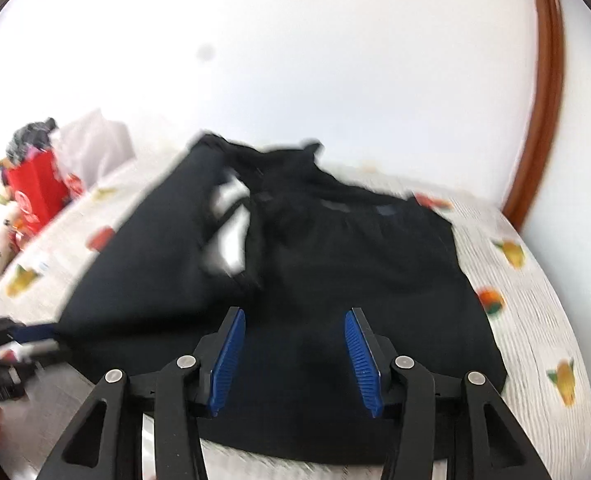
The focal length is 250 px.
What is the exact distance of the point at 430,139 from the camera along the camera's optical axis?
0.453 meters

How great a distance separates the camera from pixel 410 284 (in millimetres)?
263

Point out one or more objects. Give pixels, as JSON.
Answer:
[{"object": "red paper bag", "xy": [41, 186]}]

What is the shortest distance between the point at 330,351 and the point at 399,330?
0.237 ft

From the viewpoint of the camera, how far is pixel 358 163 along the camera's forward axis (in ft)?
1.710

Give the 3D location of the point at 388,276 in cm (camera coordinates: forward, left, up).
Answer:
(27.1, -10.5, -4.0)

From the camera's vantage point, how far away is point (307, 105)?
1.532ft

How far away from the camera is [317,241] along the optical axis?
0.308 meters

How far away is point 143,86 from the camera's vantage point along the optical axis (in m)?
0.469

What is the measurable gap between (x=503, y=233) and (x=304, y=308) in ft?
1.441

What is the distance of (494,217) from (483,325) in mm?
348

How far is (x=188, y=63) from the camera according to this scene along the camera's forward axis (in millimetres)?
433

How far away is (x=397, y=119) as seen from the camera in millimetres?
447

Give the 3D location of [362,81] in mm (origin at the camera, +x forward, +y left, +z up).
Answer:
(415, -130, 310)

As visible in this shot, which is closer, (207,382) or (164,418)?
(164,418)

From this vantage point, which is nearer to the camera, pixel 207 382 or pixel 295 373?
pixel 207 382

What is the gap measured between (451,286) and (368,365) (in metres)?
0.251

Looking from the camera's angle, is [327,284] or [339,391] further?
[327,284]
